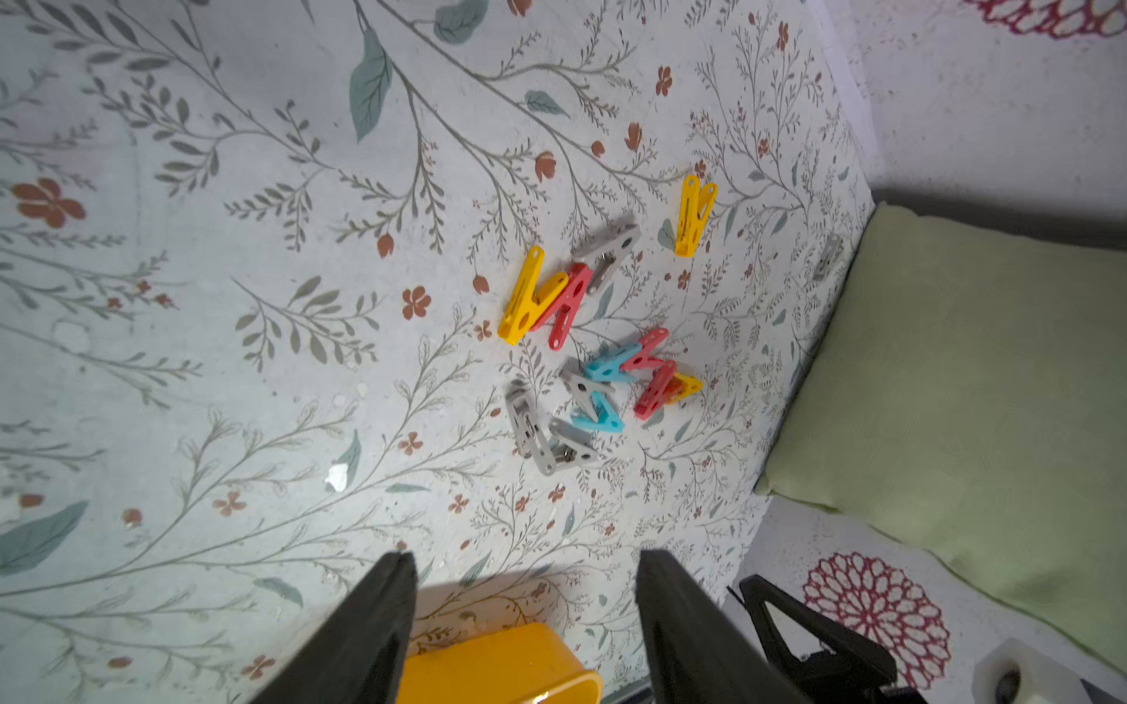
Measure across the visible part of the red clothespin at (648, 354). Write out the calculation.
Actual span ~ 4.3 cm
Edge pixels: (638, 370), (667, 329)
Span in pixels = sqrt((667 - 638)**2 + (370 - 329)**2) = 50 px
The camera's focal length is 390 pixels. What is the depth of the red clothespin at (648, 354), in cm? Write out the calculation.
Depth = focal length * actual span / span in pixels = 390 * 4.3 / 50 = 33.5 cm
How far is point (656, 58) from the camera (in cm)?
25.1
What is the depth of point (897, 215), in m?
0.525
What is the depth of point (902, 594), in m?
0.591
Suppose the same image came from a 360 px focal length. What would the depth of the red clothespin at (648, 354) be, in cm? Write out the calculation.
Depth = focal length * actual span / span in pixels = 360 * 4.3 / 50 = 31.0 cm
